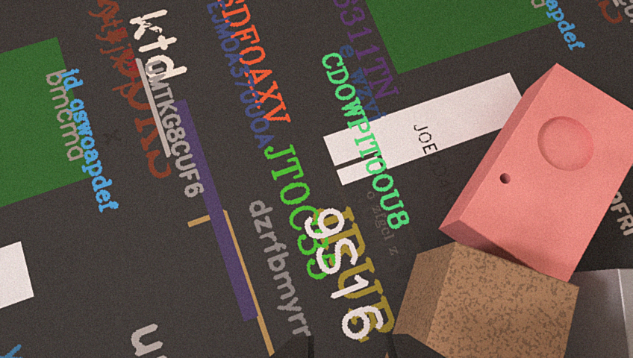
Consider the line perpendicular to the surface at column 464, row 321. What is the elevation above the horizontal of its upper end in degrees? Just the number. 90
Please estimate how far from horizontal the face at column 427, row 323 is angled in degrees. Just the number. 90
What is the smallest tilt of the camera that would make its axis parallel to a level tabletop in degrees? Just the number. 76
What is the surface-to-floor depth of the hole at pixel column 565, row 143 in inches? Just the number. 0.2
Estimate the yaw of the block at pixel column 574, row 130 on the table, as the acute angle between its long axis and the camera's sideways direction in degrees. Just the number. 55
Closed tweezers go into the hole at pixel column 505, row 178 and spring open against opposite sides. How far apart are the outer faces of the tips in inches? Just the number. 0.2
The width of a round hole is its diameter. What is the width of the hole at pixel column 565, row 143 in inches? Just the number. 1.2
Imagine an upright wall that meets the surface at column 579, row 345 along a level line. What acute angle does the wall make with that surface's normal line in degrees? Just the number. 90
